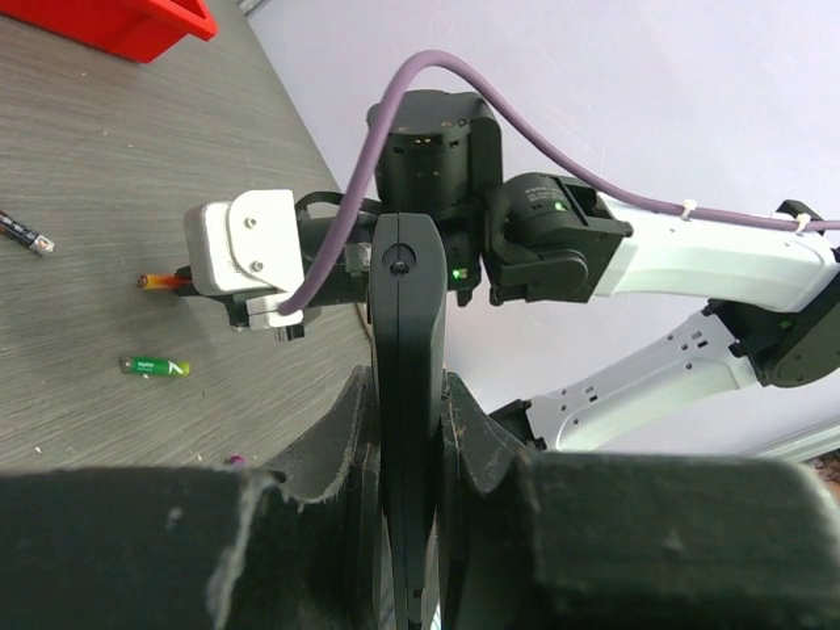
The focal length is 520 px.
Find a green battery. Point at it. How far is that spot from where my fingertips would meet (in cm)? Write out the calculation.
Where the fingertips would meet: pixel (409, 381), depth: about 14.9 cm
Green battery: pixel (150, 366), depth: about 31.2 cm
Ahead = object depth - fingertip depth = 31.2 - 14.9 = 16.3 cm
Right of the fingertips: about -16.2 cm
Down from the fingertips: about 1.2 cm
Distance = sqrt(ahead^2 + right^2 + down^2) = sqrt(16.3^2 + (-16.2)^2 + 1.2^2) = 23.0 cm
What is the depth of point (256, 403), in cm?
39.6
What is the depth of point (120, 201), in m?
0.368
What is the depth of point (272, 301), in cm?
23.6
